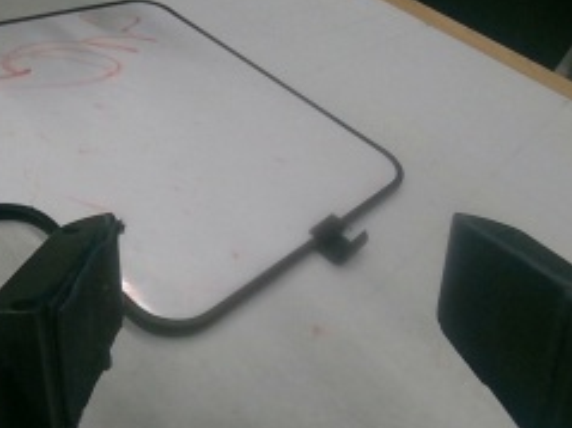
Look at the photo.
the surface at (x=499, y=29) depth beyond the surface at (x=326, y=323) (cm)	147.3
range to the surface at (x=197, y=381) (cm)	15.5
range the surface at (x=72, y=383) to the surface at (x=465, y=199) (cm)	23.0
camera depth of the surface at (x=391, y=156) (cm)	26.7
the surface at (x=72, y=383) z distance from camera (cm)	7.1
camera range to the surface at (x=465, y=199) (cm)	26.6
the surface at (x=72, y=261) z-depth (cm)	7.7
